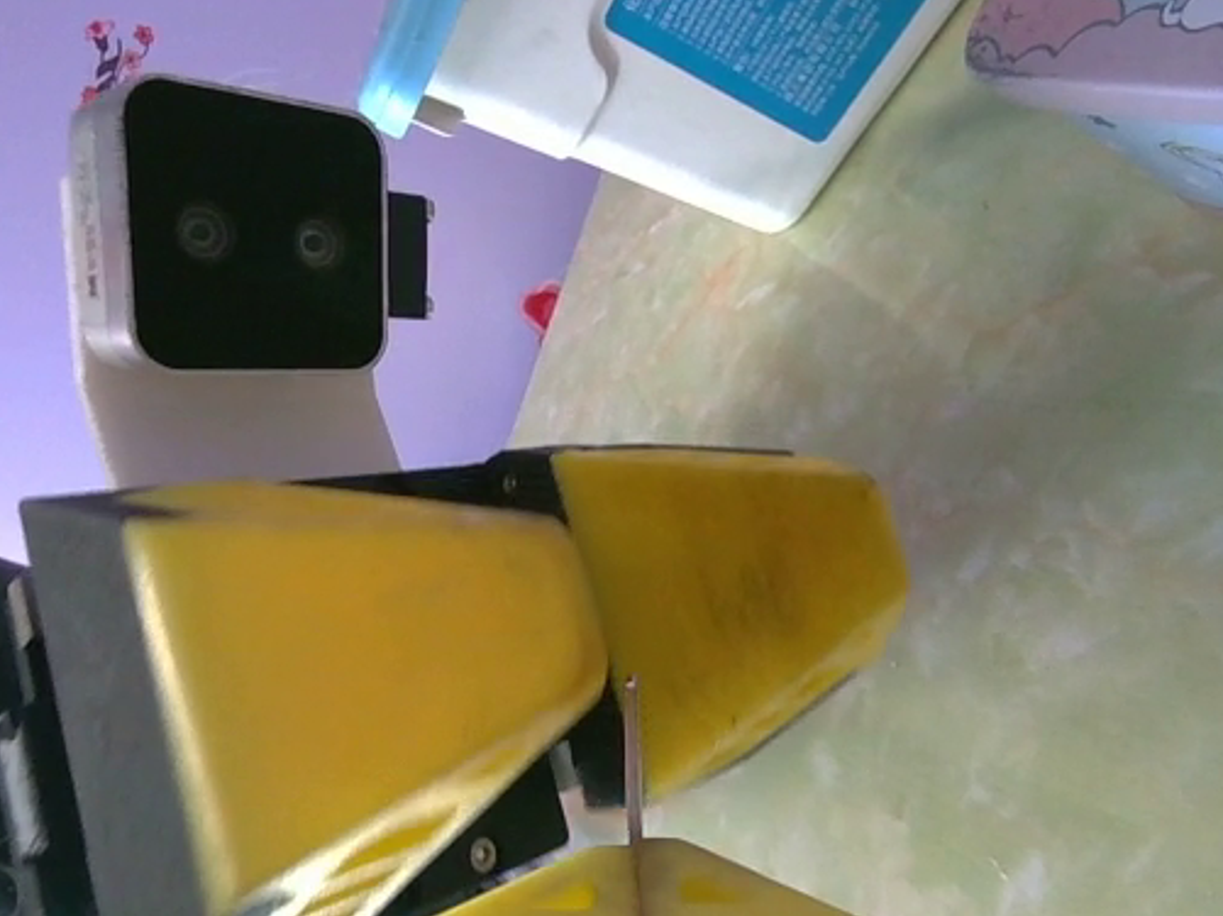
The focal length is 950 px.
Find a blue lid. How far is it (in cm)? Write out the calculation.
Position in the image: (421, 50)
Edges: (387, 10), (450, 36)
Span in the image = √((450 − 387)² + (36 − 10)²) = 68 px
Physical span ≈ 2.2 cm
Distance from the camera = focal length × physical span / span in the image = 950 × 2.2 / 68 = 30.7 cm
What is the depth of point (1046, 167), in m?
0.284
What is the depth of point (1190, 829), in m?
0.191
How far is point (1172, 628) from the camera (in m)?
0.206
